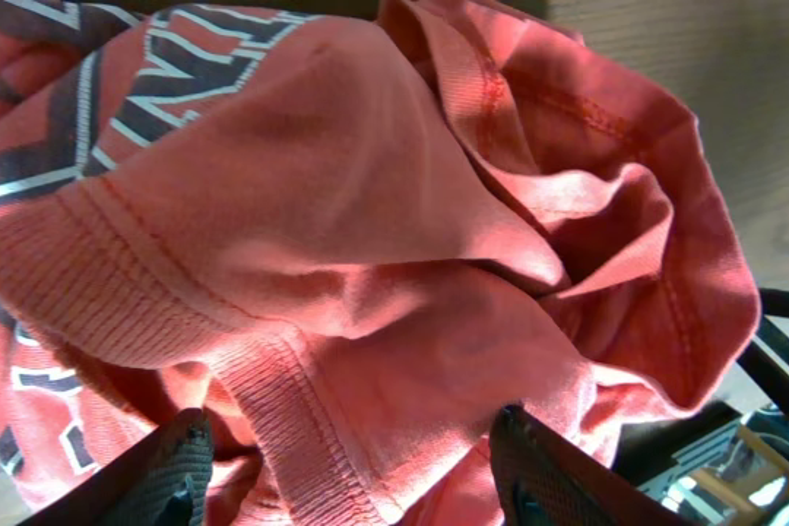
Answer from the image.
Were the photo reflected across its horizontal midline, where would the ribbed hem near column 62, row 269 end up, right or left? left
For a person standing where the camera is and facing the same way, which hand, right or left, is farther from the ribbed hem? right
